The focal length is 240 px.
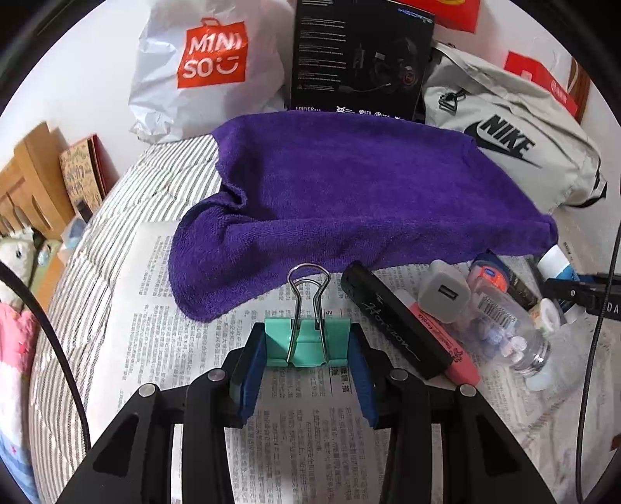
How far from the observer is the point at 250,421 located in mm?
96

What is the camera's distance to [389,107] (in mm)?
306

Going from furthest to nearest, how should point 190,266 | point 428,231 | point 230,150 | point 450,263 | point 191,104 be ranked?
point 191,104
point 230,150
point 450,263
point 428,231
point 190,266

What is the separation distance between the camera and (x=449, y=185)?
225mm

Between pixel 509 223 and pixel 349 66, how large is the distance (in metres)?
0.303

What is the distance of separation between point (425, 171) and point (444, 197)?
0.160 feet

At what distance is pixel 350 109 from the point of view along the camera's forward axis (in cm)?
31.6

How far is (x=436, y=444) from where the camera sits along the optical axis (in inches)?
3.38

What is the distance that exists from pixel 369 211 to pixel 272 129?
156 mm

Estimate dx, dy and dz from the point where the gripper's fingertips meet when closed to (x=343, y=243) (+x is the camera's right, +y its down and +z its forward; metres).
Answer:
(0.021, -0.049, 0.001)

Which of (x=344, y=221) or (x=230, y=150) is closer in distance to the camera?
(x=344, y=221)

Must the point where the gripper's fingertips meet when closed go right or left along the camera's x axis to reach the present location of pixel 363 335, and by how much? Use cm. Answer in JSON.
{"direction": "right", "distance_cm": 2.6}

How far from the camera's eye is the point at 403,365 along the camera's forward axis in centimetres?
11.8

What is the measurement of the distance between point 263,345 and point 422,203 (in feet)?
0.602

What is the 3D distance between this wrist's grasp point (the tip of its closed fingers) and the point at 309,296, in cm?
2.1

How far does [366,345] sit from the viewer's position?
98mm

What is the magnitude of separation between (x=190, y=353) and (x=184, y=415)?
64 millimetres

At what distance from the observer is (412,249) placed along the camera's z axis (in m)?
0.143

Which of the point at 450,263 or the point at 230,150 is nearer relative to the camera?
the point at 450,263

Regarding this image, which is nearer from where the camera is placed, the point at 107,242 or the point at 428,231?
the point at 428,231

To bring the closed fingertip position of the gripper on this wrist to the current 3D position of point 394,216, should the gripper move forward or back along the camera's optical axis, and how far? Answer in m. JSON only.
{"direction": "forward", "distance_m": 0.052}

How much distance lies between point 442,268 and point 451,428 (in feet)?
0.300

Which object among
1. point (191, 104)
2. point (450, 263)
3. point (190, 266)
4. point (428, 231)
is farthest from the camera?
point (191, 104)

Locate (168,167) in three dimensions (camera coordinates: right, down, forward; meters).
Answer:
(-0.166, -0.122, 0.232)

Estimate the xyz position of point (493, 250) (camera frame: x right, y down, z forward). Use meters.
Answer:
(0.163, -0.017, 0.161)

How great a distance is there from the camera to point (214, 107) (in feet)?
0.784

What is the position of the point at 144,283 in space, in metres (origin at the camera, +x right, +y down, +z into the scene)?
(-0.112, 0.009, 0.136)
